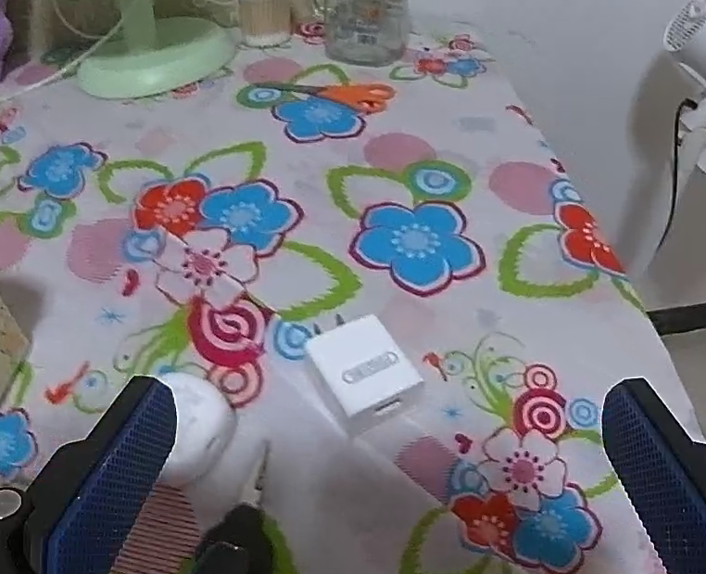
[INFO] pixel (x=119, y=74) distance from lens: 19 inches
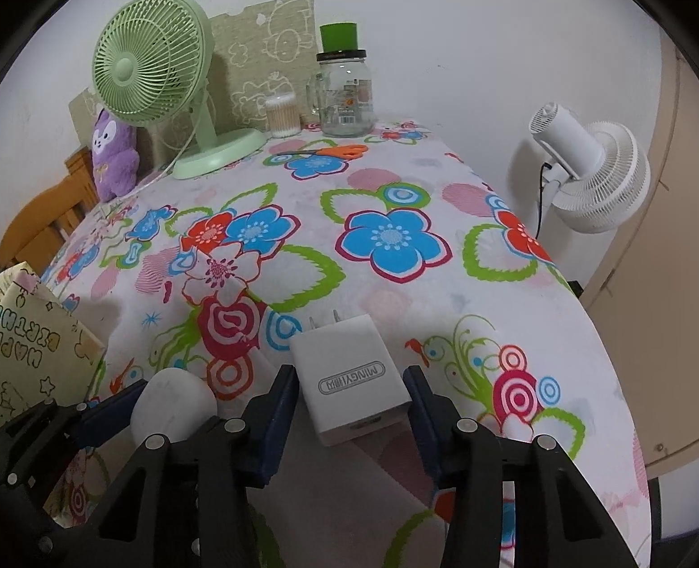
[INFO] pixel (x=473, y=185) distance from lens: 10 inches
